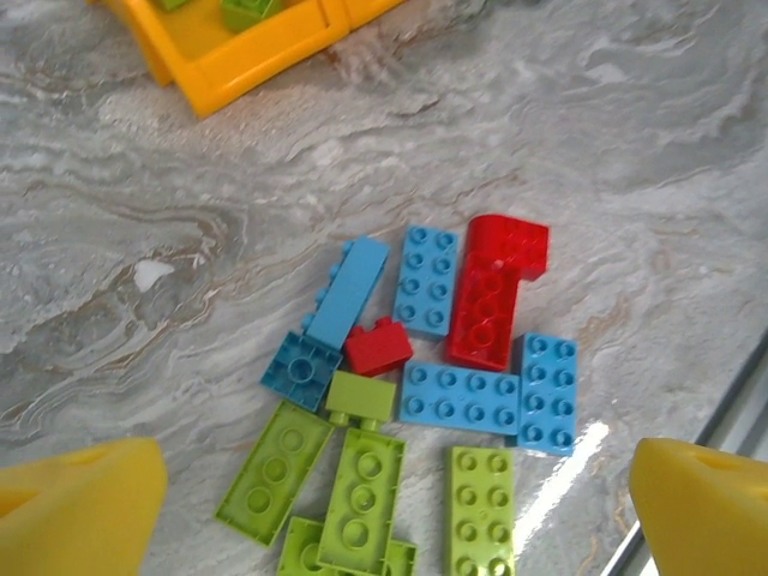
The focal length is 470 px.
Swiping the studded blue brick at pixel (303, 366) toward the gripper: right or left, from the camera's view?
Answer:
Right
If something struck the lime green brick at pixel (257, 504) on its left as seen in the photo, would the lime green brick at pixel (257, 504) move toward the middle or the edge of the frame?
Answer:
The middle
